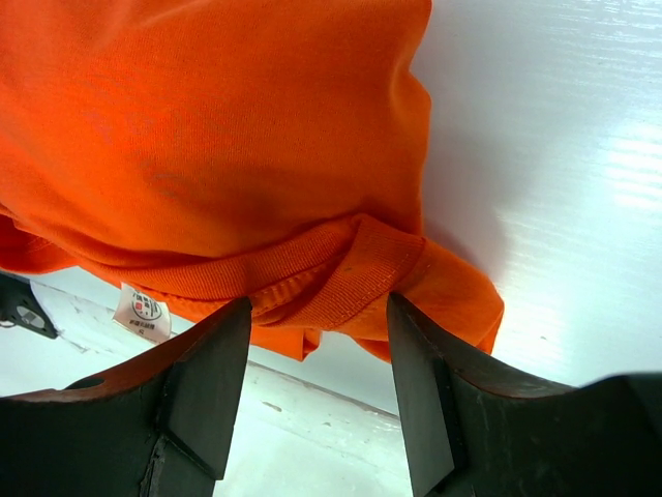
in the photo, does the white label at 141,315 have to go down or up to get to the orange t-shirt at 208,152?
Up
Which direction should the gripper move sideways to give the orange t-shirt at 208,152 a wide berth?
Right
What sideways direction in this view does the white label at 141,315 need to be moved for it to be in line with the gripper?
Right
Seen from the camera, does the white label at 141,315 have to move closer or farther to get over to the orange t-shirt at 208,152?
Closer
